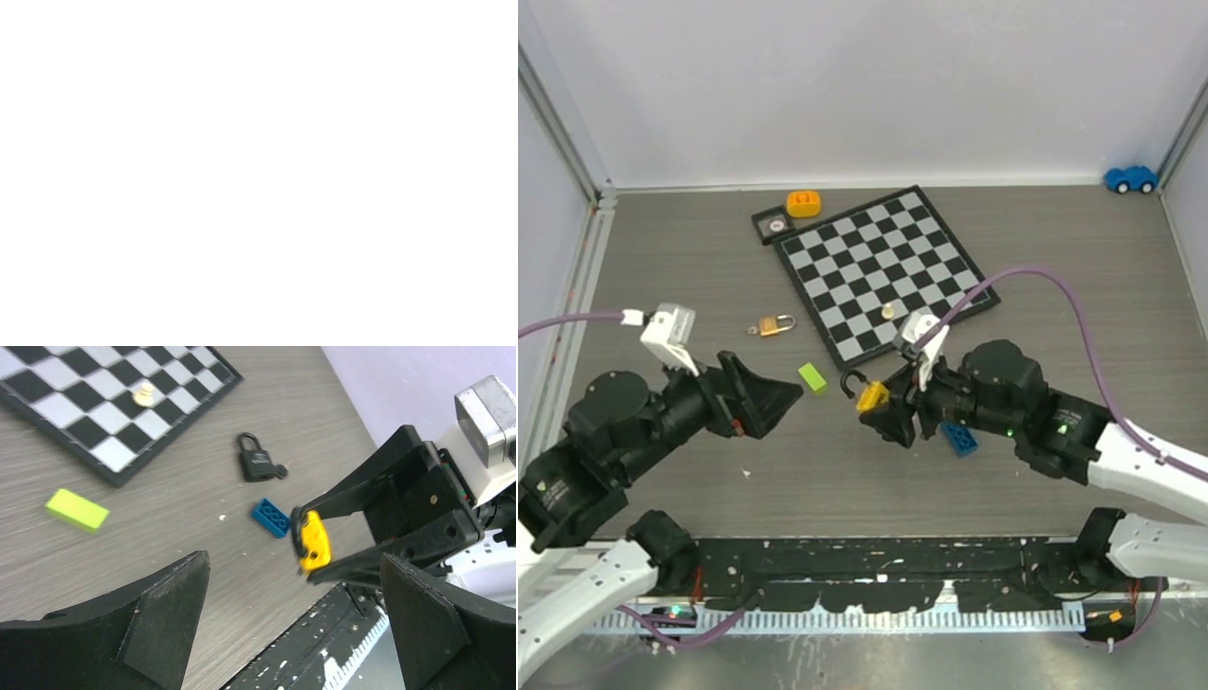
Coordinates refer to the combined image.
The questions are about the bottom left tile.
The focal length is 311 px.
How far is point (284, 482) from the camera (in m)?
0.561
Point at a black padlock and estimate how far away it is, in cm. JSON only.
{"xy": [257, 461], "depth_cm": 50.6}
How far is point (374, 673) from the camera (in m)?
0.536
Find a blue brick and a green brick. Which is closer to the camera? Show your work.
Blue brick: pixel (271, 518), depth ~ 48.9 cm
Green brick: pixel (77, 509), depth ~ 32.5 cm
Depths: 32.5 < 48.9
Closer: green brick
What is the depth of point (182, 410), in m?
0.454
